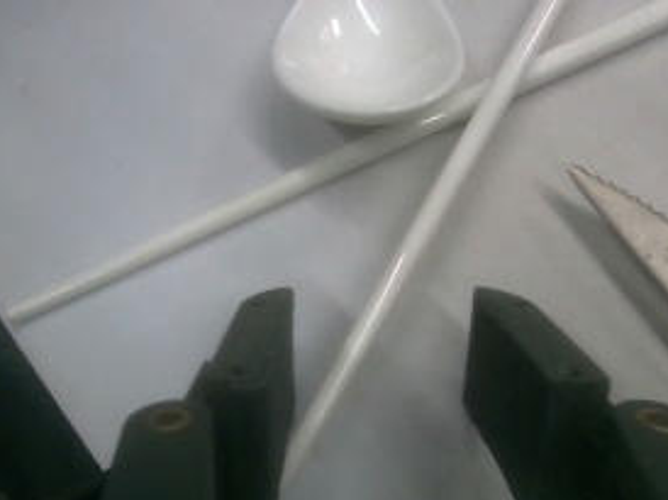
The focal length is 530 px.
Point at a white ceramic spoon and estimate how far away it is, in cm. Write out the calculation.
Location: (366, 54)
Edges: (274, 62), (461, 62)
Span in pixels = 461 − 274 = 187 px
Actual span ≈ 4.2 cm
Depth = focal length × actual span ÷ span in pixels = 530 × 4.2 ÷ 187 = 11.9 cm
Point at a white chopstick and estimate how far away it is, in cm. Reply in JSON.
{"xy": [310, 176], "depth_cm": 12.5}
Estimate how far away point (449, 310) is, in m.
0.115
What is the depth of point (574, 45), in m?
0.135
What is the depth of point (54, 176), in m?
0.128
